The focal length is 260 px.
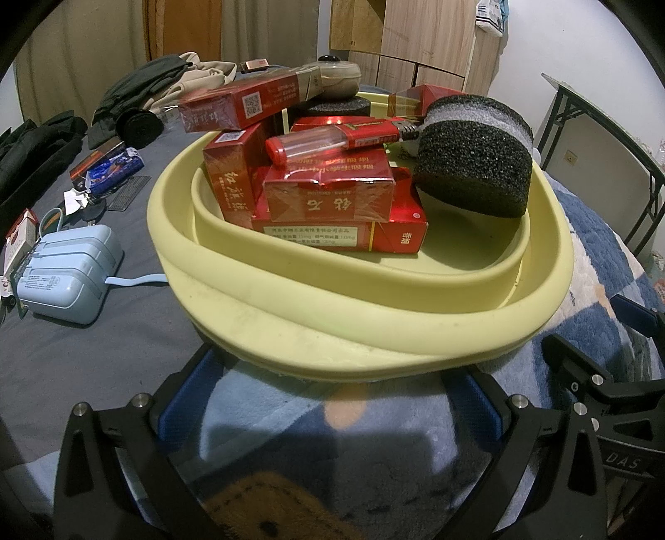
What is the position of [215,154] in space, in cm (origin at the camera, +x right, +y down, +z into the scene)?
(-5.3, -5.3, 10.1)

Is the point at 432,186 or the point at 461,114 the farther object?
the point at 432,186

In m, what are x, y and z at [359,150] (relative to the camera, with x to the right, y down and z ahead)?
(0.014, -0.056, 0.110)

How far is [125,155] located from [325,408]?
302 millimetres

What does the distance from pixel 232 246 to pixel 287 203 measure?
2.8 centimetres

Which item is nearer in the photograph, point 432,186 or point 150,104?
point 432,186

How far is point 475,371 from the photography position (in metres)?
0.079

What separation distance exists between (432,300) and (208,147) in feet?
0.375

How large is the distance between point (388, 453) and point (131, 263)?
0.174 meters

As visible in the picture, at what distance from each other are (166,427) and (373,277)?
0.270 feet

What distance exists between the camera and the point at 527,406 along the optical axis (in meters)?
0.055

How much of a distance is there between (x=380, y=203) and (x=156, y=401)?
110 mm

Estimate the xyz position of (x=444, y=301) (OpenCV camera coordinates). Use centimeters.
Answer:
(3.9, 1.0, 8.3)

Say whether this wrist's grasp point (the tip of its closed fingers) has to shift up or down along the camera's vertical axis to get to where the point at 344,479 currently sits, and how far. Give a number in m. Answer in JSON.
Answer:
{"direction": "down", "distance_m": 0.037}

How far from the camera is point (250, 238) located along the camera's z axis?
9.2 centimetres

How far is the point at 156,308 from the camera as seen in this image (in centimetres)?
11.0

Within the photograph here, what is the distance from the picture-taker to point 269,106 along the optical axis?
0.376 feet

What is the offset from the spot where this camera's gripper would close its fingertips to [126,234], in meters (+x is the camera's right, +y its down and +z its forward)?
(-0.149, -0.062, 0.014)

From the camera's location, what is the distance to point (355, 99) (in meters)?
0.164

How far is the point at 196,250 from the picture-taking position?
80 mm

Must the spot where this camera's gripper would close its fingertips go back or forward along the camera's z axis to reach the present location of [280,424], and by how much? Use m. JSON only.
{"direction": "back", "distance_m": 0.051}

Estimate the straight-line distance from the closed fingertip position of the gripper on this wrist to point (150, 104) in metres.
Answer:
0.466

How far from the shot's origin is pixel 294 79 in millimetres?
119

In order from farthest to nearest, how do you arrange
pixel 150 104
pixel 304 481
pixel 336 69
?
pixel 150 104 > pixel 336 69 > pixel 304 481

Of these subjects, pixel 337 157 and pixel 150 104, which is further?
pixel 150 104

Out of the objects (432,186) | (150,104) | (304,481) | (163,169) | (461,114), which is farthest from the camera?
(150,104)

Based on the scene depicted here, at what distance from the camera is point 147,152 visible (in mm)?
222
